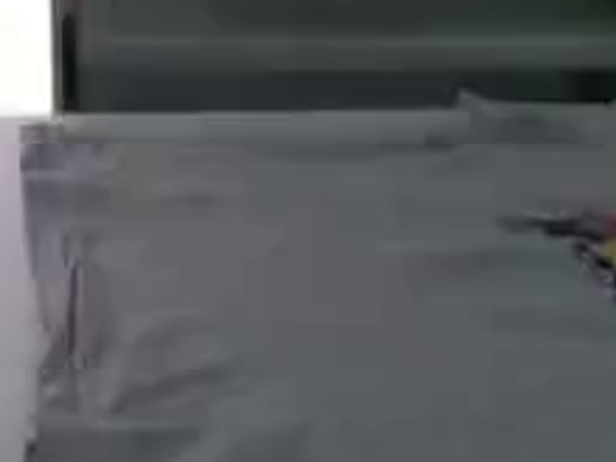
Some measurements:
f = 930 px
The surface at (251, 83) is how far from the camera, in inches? ~62 in.
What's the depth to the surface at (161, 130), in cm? ~65 cm.
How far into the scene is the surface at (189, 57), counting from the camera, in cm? ~122 cm.
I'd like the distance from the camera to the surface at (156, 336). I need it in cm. ~38 cm.
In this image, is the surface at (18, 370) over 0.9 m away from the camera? No.
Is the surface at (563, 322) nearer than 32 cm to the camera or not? No.
